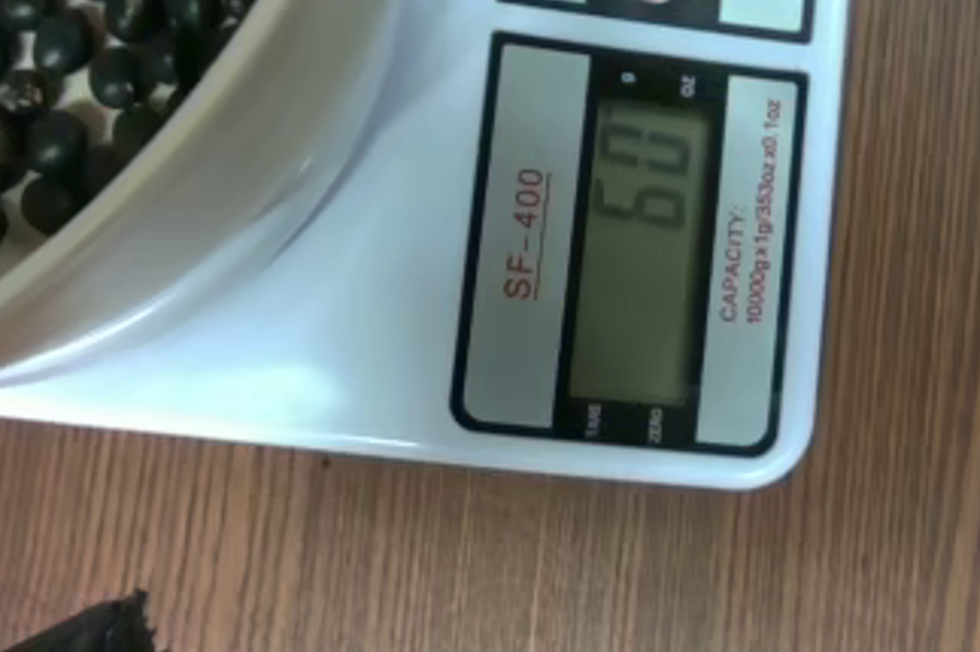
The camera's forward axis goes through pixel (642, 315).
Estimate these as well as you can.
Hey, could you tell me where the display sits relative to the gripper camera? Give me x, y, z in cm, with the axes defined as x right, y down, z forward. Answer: (0.0, -0.6, 16.7)
